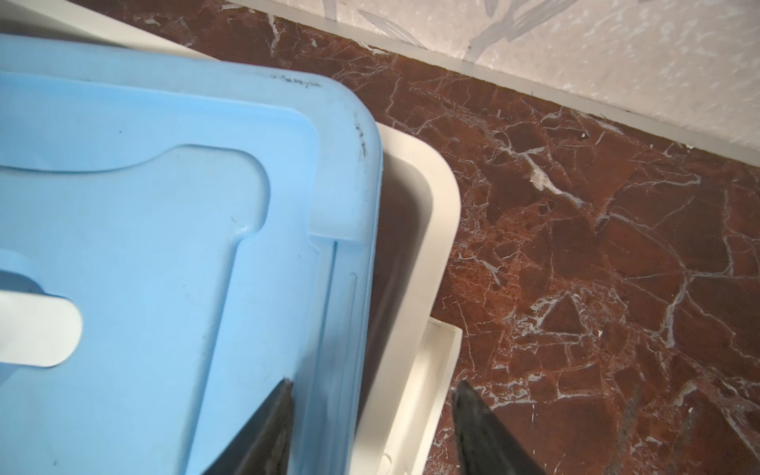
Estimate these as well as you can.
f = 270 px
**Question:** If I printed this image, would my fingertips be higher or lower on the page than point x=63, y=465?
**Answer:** higher

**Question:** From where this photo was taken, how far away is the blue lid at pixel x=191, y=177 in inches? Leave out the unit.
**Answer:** 4.6

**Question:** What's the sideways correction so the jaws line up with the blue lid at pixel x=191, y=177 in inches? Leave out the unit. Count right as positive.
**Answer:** -3.0

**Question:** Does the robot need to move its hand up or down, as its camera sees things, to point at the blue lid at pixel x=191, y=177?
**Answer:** up

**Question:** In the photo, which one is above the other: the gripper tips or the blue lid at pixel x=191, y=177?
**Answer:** the blue lid at pixel x=191, y=177

